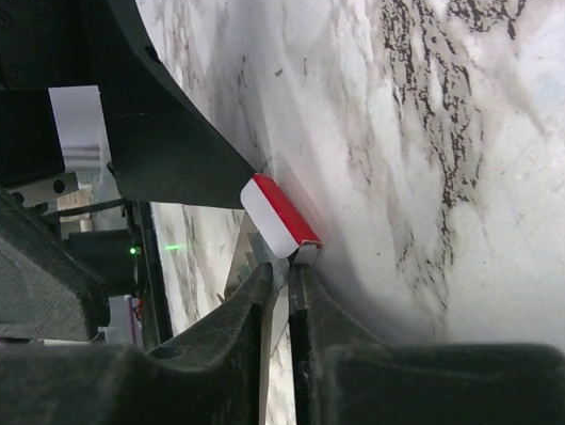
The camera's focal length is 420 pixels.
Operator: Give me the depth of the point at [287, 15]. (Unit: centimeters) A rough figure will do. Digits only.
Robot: 16
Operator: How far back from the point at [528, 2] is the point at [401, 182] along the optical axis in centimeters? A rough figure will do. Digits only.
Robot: 3
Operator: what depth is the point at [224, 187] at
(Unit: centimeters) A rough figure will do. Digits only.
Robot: 18
